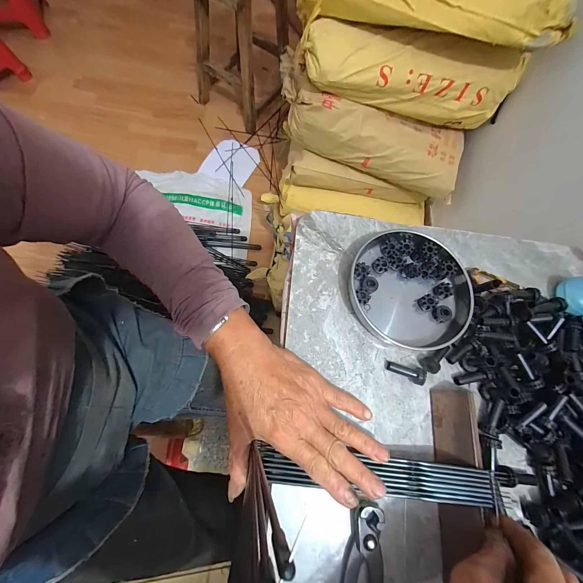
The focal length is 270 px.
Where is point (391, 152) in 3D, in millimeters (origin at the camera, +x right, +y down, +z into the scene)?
(337, -466, 922)

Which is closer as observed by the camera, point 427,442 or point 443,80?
point 427,442

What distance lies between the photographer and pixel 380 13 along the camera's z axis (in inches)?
26.42

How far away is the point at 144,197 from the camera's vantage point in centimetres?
27.5

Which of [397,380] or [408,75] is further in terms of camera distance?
[408,75]

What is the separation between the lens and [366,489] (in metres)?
0.236

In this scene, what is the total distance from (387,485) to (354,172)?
3.253 feet

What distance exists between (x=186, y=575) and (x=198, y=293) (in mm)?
1062

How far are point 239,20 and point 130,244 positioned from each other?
1181 millimetres

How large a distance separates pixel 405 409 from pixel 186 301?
25.0 centimetres

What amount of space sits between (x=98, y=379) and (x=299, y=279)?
0.280 meters

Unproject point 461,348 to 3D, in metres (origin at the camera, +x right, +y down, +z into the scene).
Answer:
(0.190, 0.064, 0.308)

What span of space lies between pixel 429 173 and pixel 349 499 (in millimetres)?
1011

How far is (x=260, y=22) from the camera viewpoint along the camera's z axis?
1.881 m

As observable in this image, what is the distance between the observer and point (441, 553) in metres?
0.247

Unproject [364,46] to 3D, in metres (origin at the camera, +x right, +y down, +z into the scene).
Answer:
(0.189, -0.638, 0.713)

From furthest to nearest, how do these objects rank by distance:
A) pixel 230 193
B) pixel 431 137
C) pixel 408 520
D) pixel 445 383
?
1. pixel 230 193
2. pixel 431 137
3. pixel 445 383
4. pixel 408 520

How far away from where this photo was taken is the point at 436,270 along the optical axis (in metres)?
0.328

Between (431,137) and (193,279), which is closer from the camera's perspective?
(193,279)

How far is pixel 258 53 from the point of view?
152.2 cm

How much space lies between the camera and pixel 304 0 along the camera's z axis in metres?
0.697

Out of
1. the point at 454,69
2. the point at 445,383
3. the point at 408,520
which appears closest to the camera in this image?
the point at 408,520

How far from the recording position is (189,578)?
0.833 metres
